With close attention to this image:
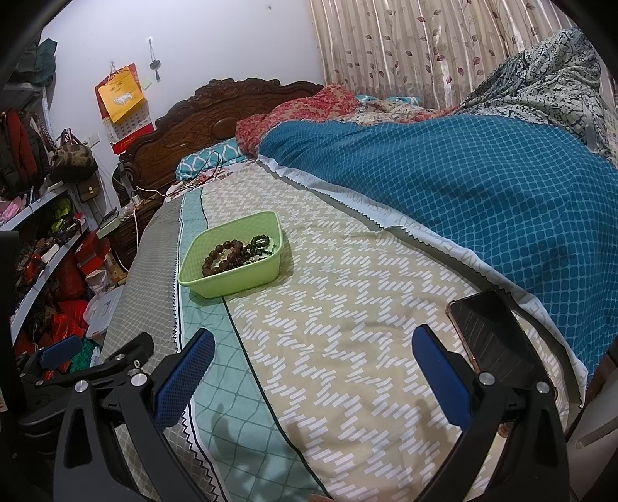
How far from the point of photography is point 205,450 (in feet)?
0.508

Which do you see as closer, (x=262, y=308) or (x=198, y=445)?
(x=198, y=445)

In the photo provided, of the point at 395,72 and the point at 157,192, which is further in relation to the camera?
the point at 157,192

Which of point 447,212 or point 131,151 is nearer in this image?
point 447,212

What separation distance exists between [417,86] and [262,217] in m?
1.193

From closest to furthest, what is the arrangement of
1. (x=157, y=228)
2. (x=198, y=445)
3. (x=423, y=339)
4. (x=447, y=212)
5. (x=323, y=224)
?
1. (x=423, y=339)
2. (x=198, y=445)
3. (x=447, y=212)
4. (x=323, y=224)
5. (x=157, y=228)

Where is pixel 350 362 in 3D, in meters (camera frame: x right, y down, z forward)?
(0.038, 0.095, 0.213)

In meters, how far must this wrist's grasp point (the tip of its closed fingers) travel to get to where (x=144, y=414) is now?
0.098

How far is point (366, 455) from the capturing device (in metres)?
0.139

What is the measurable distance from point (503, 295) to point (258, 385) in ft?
0.950

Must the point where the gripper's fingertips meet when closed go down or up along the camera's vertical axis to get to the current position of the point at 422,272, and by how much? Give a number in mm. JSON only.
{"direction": "up", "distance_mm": 25}

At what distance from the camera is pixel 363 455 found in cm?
13.9

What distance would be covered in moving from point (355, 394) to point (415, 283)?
15.2 cm

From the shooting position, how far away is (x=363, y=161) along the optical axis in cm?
43.1

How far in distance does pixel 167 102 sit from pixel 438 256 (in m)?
1.814

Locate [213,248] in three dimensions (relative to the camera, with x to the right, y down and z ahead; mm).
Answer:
(-191, -29, 435)

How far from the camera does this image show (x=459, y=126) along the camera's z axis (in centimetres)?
29.4

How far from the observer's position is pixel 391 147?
382 mm

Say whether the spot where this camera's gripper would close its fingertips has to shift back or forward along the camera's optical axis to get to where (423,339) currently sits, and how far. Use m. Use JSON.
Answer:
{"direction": "back", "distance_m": 0.033}

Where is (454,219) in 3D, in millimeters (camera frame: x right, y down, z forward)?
(191, -59, 274)

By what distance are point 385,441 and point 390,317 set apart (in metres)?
0.130

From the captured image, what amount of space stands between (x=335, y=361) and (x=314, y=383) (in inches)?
1.20

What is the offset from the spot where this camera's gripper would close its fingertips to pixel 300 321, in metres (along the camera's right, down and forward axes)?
(-0.014, 0.030, 0.139)

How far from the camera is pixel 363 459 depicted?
137 millimetres

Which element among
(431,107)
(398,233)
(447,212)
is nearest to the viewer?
(447,212)

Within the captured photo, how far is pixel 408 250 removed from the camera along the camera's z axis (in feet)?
1.055

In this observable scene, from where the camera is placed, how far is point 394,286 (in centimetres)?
27.5
